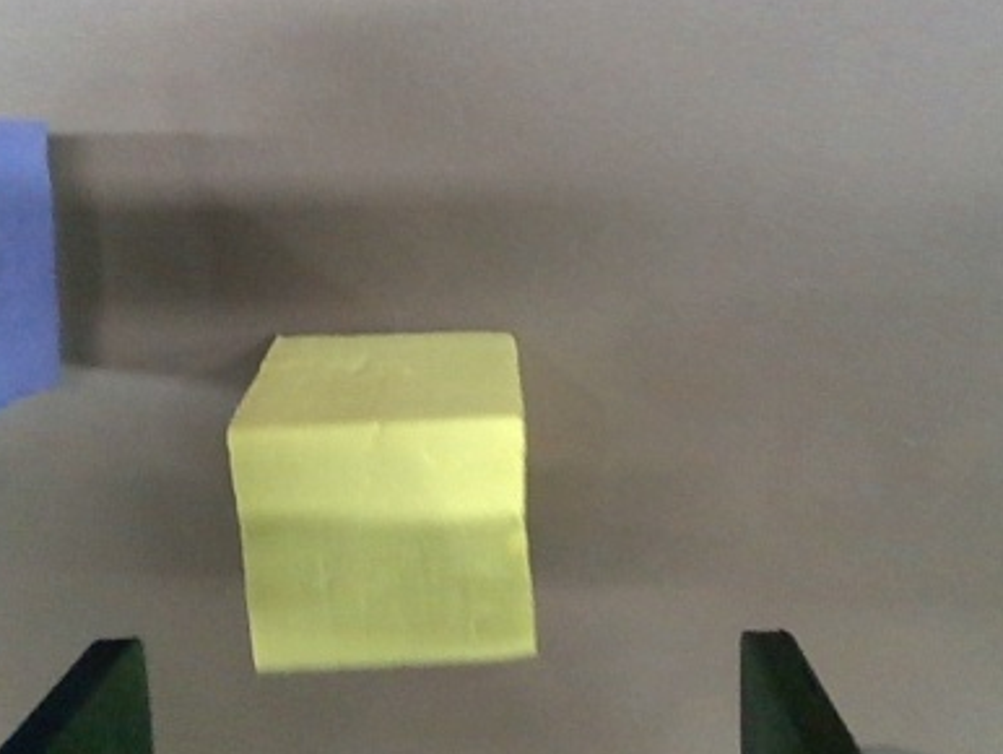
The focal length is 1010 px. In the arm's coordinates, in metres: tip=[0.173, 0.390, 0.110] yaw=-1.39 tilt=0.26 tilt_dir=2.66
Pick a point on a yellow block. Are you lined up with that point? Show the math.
Yellow block: pixel (378, 445)
Where the gripper would land: (478, 546)
Offset right in the image ~ -0.019 m
Offset up in the image ~ 0.020 m
Image right, in the arm's axes = (cos(yaw), sin(yaw)) = (cos(-1.39), sin(-1.39)) = (0.180, -0.984)
Image up, in the arm's axes = (-sin(yaw), cos(yaw)) = (0.984, 0.180)
Move = offset right * image right + offset up * image up = -0.019 * (0.180, -0.984) + 0.020 * (0.984, 0.180) = (0.016, 0.022) m
Goal = tip + move = (0.173, 0.390) + (0.016, 0.022) = (0.189, 0.412) m
Length of the move = sqrt(0.016**2 + 0.022**2) = 0.027 m
Lined up (within 0.02 m)? 0.027 >= 0.02, so no
